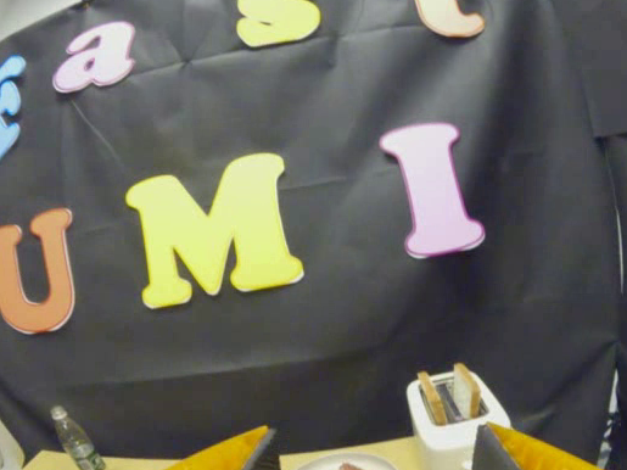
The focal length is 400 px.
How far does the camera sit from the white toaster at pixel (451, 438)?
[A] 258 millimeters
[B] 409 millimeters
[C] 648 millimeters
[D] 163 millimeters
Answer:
B
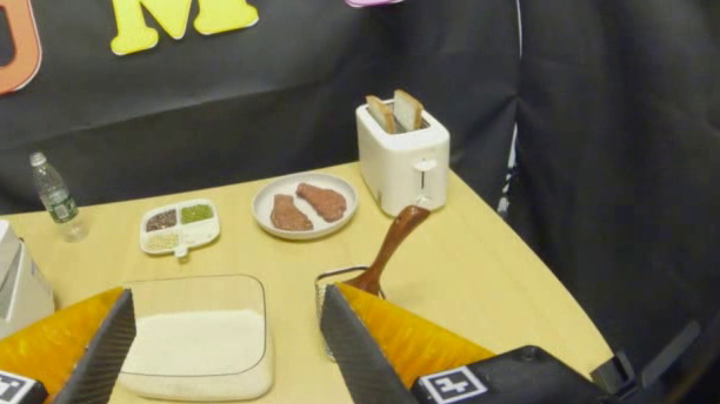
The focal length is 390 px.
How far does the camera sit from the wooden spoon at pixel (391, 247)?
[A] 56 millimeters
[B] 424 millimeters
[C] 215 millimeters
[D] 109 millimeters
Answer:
B
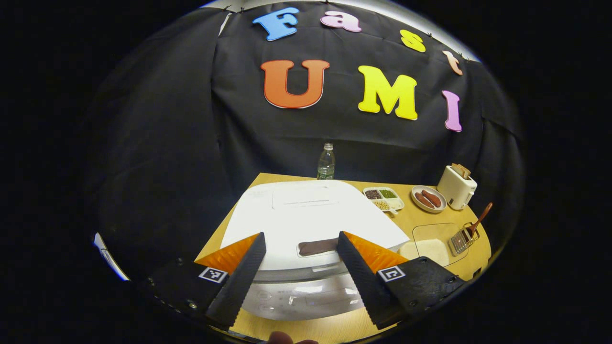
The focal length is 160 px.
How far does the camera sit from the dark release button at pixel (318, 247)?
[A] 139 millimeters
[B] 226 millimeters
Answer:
A
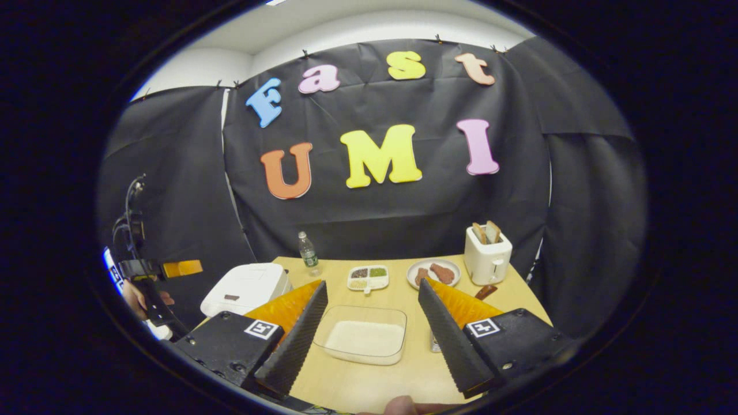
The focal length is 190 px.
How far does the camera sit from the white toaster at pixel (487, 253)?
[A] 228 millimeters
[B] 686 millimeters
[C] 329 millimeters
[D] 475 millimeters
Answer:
D
